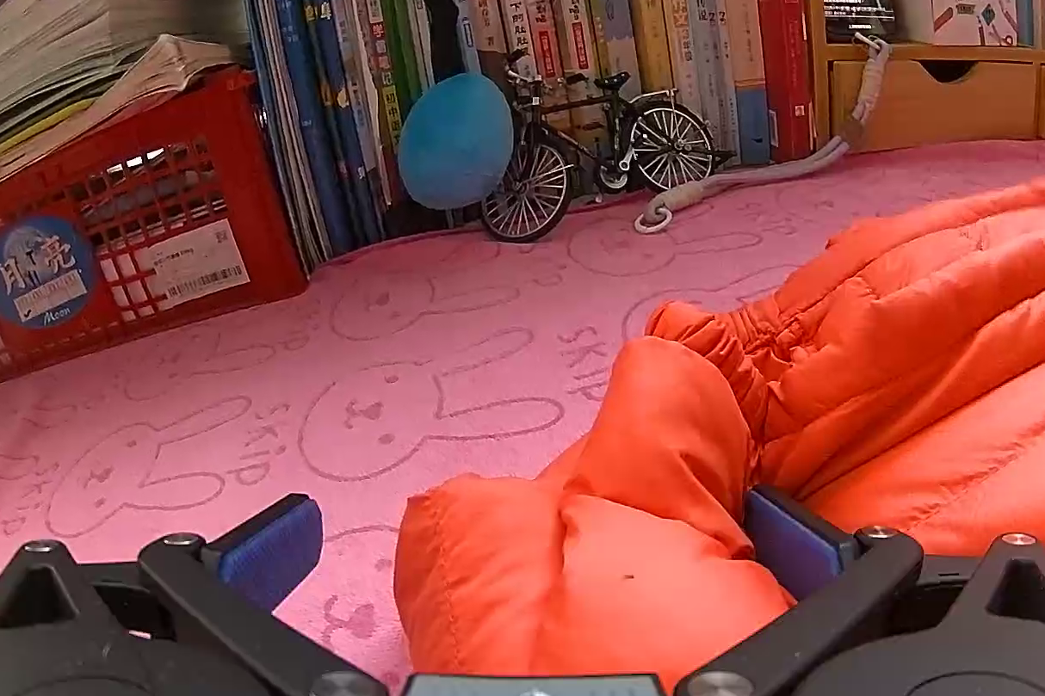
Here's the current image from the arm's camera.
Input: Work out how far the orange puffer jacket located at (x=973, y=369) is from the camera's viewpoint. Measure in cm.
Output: Close to 12.3 centimeters.
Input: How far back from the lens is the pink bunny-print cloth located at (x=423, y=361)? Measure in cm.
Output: The depth is 27.0 centimeters.
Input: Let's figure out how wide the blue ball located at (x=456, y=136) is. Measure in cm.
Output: The blue ball located at (x=456, y=136): about 6.2 centimeters.
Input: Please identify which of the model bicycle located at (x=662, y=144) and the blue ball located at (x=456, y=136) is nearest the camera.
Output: That would be the blue ball.
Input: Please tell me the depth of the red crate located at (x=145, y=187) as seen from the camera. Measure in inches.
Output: Maybe 12.5 inches.
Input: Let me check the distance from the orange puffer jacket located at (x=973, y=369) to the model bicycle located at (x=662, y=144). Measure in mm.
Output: Around 303 millimeters.
